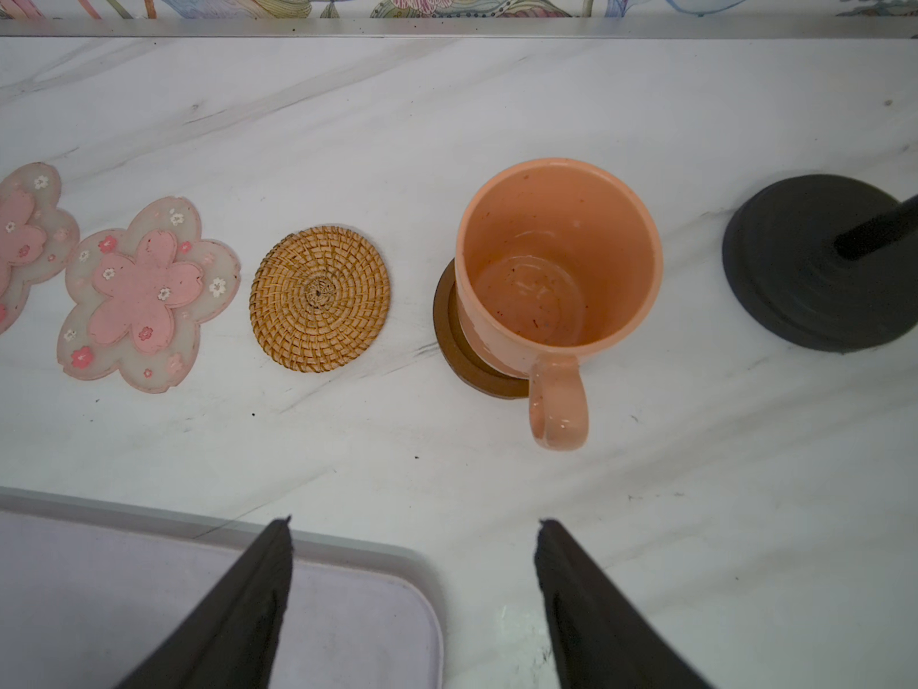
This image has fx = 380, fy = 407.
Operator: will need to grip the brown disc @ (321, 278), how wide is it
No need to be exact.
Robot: 11 cm.
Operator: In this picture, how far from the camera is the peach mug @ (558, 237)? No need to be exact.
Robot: 23 cm.
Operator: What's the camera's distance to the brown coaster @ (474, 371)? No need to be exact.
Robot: 25 cm.
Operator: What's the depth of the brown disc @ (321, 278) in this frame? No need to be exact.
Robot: 29 cm.
